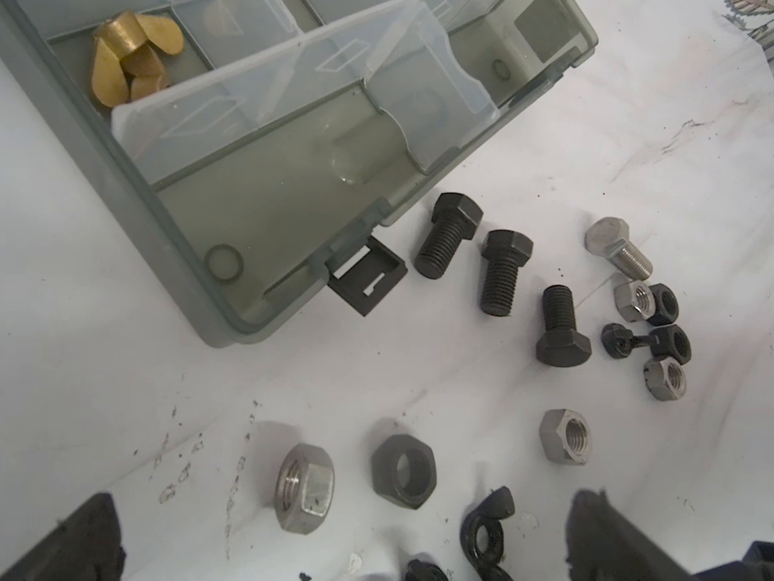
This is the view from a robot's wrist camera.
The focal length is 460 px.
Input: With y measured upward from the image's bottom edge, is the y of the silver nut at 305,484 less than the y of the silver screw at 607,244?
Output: Yes.
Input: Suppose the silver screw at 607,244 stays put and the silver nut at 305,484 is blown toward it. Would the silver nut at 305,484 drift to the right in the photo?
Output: Yes.
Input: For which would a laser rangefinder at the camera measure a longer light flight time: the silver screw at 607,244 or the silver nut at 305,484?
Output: The silver screw.
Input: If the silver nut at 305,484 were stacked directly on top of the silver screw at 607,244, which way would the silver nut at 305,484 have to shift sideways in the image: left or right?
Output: Right.
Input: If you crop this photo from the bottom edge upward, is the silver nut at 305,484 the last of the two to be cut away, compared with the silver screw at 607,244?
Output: No.
